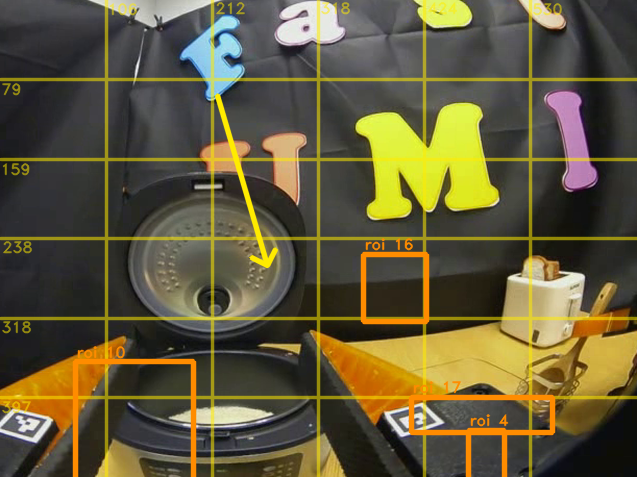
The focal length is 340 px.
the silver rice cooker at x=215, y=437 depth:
197 mm.
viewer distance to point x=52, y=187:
684 mm.
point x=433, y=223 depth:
773 mm.
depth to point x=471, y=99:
721 mm.
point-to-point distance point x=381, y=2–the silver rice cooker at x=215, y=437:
1150 mm.
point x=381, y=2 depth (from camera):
762 mm.
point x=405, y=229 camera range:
791 mm.
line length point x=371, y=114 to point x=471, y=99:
275 mm.
